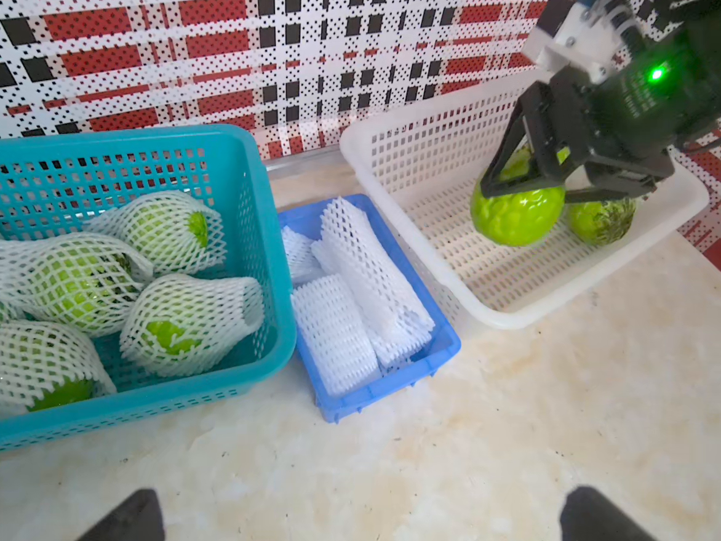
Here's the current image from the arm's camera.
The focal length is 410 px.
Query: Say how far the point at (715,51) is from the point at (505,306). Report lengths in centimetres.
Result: 28.3
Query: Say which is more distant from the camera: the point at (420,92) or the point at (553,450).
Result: point at (420,92)
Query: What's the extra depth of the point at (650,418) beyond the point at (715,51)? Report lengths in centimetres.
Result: 19.2
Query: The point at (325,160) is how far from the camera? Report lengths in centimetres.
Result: 58.6
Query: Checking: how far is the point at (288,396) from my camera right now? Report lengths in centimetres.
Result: 38.0
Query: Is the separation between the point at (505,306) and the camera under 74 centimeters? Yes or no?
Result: yes
